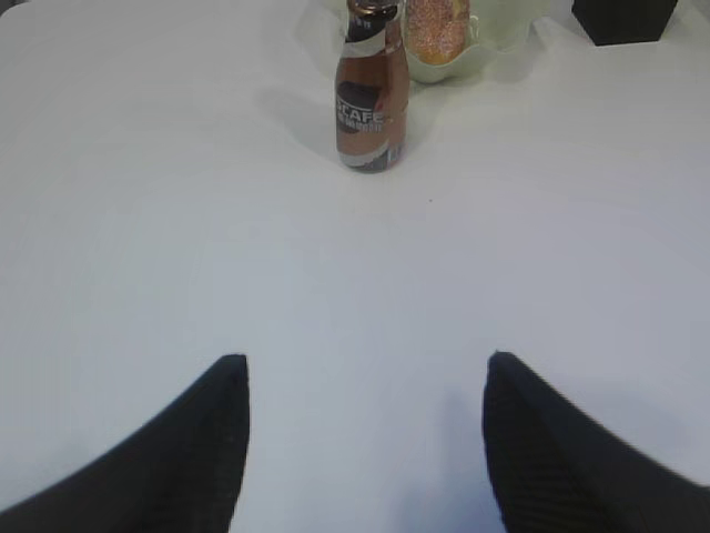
The vertical component of the coffee at (x=368, y=93)'s offset from the gripper axis, in the wrist image, is 35 millimetres up.
The depth of the coffee at (x=368, y=93) is 398 millimetres.
The left/right gap between the gripper fingers and the coffee at (x=368, y=93) measures 5 millimetres to the right.
